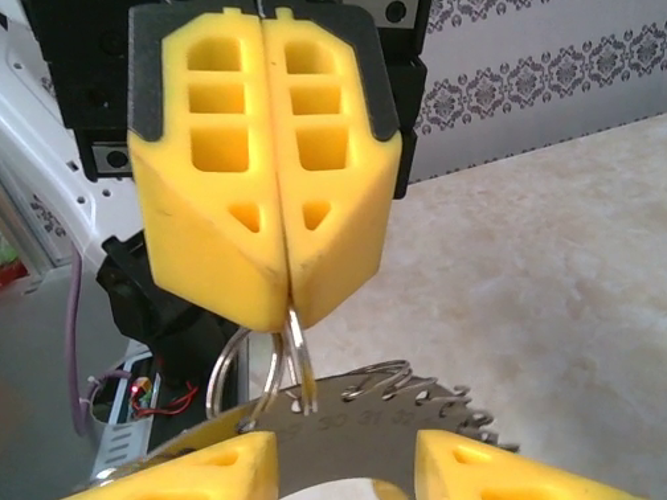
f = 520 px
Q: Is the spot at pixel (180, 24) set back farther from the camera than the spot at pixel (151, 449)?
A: nope
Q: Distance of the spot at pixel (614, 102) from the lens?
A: Looking through the camera, the spot at pixel (614, 102) is about 0.754 m away.
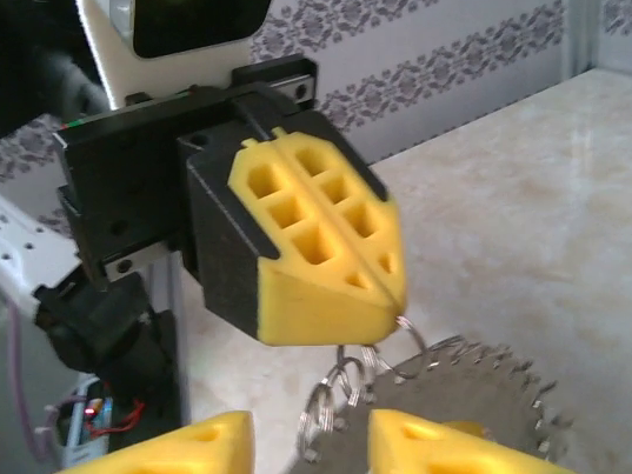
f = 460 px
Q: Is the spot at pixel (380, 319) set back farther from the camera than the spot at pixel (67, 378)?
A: nope
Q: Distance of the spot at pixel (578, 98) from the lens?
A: Looking through the camera, the spot at pixel (578, 98) is about 0.680 m away.
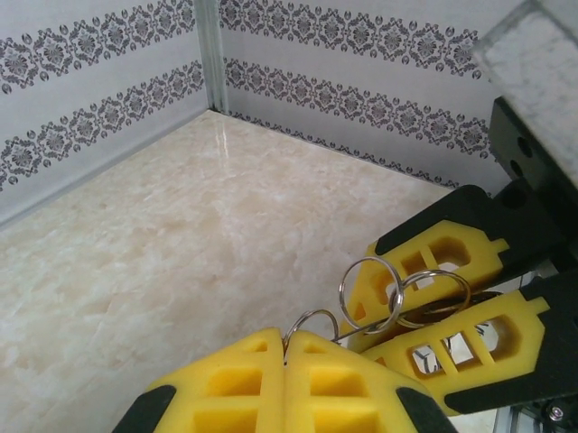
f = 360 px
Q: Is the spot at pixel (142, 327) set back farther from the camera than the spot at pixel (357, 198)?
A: nope
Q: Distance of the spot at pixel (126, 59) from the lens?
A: Looking through the camera, the spot at pixel (126, 59) is about 0.679 m away.
